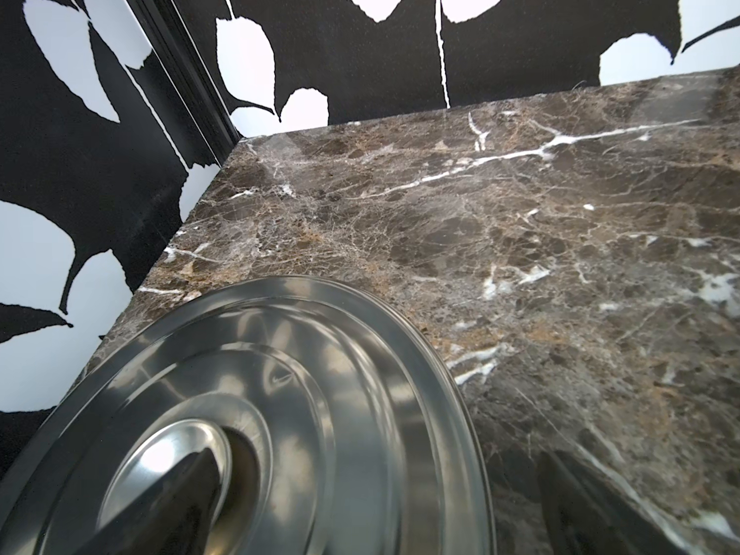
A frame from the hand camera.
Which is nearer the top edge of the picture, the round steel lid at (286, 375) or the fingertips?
the round steel lid at (286, 375)
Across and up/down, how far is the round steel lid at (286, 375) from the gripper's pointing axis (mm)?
52 left / 47 down
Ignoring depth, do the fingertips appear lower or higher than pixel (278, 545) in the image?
higher
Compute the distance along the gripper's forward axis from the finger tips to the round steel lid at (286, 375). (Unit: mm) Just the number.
86
